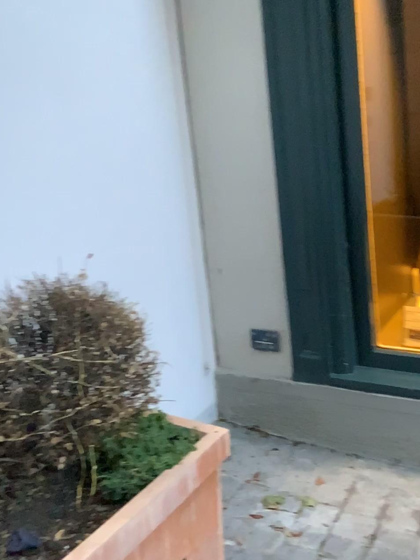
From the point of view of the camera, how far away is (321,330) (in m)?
2.39

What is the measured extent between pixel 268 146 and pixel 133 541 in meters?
1.46

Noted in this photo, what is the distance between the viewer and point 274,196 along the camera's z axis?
7.58ft

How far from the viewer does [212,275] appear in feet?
8.21

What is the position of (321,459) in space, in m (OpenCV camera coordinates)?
(0.37, 0.59, 2.34)

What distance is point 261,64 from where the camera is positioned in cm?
222

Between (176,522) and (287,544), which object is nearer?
(176,522)

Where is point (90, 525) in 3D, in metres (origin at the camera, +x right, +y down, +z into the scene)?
(-0.20, 0.42, 1.23)

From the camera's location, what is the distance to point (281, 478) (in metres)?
2.24

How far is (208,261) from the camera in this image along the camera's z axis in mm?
2498

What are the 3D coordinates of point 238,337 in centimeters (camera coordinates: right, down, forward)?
(10, 21, 253)

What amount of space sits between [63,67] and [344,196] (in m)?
0.95

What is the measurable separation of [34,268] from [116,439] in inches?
25.8

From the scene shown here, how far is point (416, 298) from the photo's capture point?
8.86ft

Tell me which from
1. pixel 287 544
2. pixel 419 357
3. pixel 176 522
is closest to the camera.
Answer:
pixel 176 522

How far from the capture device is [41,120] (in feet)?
6.02

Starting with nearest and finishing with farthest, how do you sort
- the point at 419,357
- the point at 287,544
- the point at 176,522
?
the point at 176,522
the point at 287,544
the point at 419,357

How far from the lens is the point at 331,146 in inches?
86.6

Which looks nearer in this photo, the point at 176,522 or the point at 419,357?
the point at 176,522

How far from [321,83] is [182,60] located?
19.1 inches

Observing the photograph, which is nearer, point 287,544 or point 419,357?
point 287,544

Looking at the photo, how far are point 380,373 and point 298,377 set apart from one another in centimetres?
30

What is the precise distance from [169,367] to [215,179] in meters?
0.67
